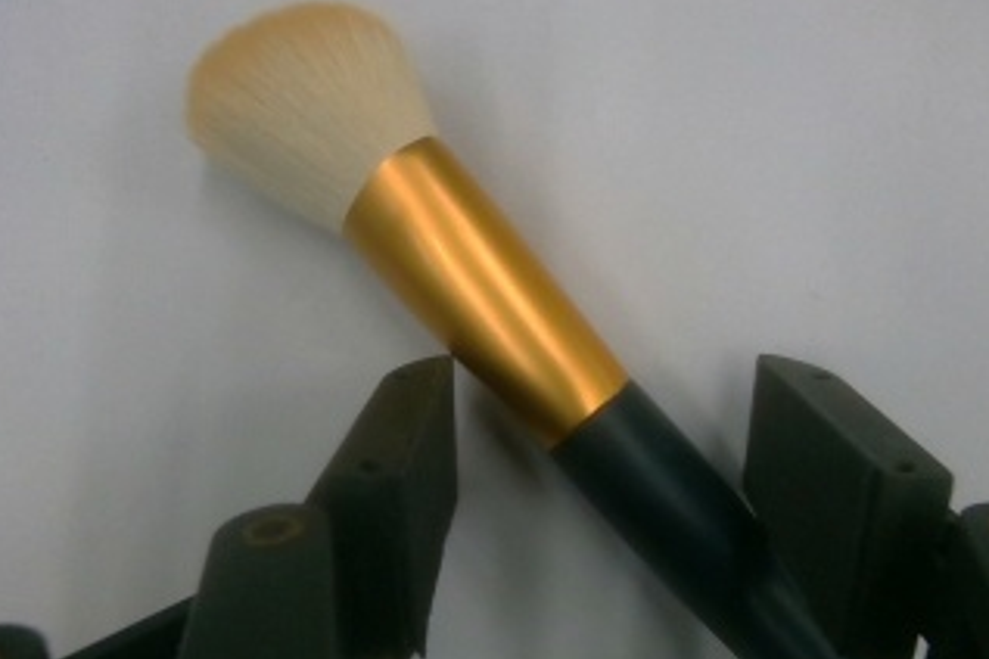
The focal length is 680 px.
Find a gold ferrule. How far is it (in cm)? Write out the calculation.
Pixel: (433, 234)
Edge pixels: (376, 168), (589, 416)
Size in the image = √((589 − 376)² + (416 − 168)²) = 327 px
True size ≈ 4.2 cm
Distance = focal length × true size / size in the image = 680 × 4.2 / 327 = 8.7 cm
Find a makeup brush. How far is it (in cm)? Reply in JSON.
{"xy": [309, 116], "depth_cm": 8.8}
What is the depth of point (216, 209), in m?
0.12
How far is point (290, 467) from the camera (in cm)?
11.3
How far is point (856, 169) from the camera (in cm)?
11.9
